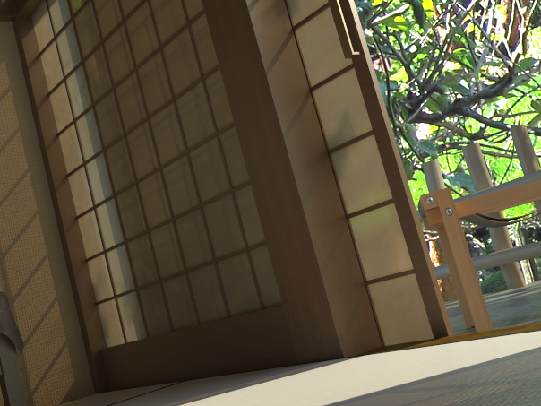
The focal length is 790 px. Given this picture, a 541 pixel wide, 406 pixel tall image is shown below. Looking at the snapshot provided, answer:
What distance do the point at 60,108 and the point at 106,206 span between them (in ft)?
2.32

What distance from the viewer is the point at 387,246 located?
2.81 m

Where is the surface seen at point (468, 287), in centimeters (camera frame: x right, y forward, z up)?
(76, 308, -32)

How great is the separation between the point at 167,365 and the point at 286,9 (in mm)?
1806

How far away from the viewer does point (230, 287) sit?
3.41 m

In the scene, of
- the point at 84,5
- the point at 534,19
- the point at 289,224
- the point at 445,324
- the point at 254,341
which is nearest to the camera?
the point at 445,324

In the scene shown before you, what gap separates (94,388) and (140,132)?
1.52 meters

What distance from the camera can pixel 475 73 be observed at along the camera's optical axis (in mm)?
8512

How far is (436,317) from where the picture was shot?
267 cm

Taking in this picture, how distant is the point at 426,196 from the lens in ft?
10.3

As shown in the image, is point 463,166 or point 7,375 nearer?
point 7,375

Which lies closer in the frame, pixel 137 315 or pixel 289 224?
pixel 289 224

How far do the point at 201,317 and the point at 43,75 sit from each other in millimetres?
1908

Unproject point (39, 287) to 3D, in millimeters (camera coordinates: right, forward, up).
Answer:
(-1274, 4373, -464)

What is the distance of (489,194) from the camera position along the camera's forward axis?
124 inches

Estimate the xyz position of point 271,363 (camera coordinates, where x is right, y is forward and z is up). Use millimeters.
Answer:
(4, 3172, -633)

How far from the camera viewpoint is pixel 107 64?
3988mm

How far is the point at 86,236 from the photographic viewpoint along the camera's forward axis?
4455 millimetres

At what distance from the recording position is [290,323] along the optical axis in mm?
2972

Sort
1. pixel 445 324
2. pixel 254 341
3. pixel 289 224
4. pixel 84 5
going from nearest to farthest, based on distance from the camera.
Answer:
pixel 445 324 < pixel 289 224 < pixel 254 341 < pixel 84 5

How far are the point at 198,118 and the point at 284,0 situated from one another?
67 cm

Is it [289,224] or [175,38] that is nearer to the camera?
[289,224]

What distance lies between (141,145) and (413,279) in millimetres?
1660
